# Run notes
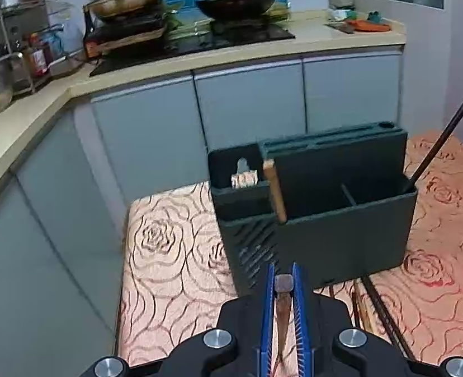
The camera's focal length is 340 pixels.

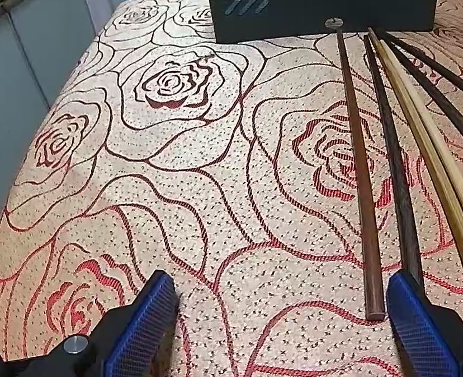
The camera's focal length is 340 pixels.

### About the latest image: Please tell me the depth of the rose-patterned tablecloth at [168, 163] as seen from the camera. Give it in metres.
roughly 0.185 metres

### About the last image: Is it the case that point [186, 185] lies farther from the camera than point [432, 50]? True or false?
false

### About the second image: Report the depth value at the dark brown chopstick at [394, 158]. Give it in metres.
roughly 0.157 metres

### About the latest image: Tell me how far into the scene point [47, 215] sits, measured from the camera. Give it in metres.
roughly 0.175 metres

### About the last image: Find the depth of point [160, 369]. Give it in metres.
roughly 0.111 metres

